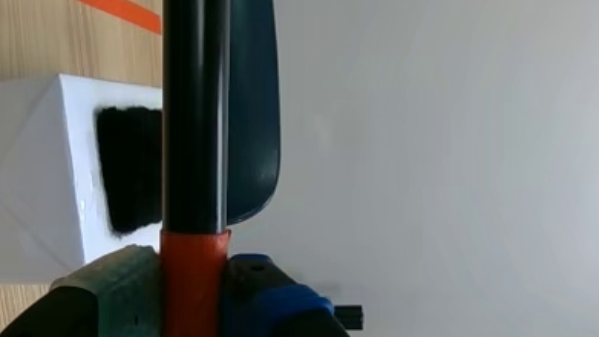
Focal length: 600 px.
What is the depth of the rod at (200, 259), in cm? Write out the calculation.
True size ≈ 1.3 cm
Edge pixels: (159, 259), (224, 260)
Size in the image = sqrt((224 - 159)^2 + (260 - 259)^2) = 65 px
Distance = focal length * true size / size in the image = 600 * 1.3 / 65 = 12.0 cm
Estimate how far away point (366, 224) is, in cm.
175.5
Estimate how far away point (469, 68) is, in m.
1.363
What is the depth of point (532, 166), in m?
1.529
